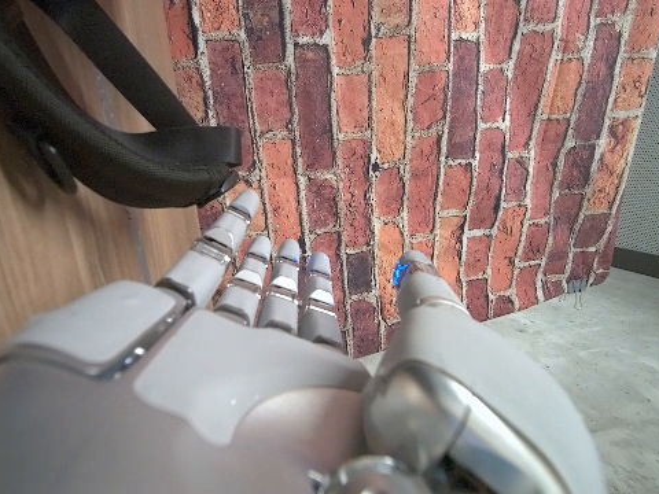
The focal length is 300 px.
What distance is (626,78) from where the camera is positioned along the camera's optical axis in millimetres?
626

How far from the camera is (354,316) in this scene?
63.5 cm

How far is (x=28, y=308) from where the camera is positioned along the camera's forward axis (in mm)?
131

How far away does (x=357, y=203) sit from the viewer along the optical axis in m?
0.583

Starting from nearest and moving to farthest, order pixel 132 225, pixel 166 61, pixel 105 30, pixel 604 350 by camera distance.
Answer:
pixel 105 30 < pixel 132 225 < pixel 166 61 < pixel 604 350

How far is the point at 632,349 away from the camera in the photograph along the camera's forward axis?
81.4 centimetres

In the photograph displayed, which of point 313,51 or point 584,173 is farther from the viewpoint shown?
point 584,173

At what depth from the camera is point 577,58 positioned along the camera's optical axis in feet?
1.976

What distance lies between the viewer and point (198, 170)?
0.195 metres

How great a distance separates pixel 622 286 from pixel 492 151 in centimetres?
96.1

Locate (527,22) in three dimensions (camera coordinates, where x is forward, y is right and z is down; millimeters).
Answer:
(570, 341, -359)

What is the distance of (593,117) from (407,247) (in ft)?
1.399

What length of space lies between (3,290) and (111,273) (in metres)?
0.090

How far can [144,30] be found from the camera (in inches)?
13.43

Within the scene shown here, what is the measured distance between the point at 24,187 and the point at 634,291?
5.093 ft

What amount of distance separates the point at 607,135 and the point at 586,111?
0.069 meters

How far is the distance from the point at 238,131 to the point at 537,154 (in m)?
0.643

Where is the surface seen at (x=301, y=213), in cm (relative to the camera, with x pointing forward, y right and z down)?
(56.0, -5.4, -5.6)

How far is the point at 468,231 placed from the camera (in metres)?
0.662

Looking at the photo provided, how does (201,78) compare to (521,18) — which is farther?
(521,18)

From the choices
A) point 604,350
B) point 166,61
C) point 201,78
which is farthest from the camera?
point 604,350

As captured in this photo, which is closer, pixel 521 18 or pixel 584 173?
pixel 521 18

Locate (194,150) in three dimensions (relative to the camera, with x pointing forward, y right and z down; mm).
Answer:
(216, -99, -65)
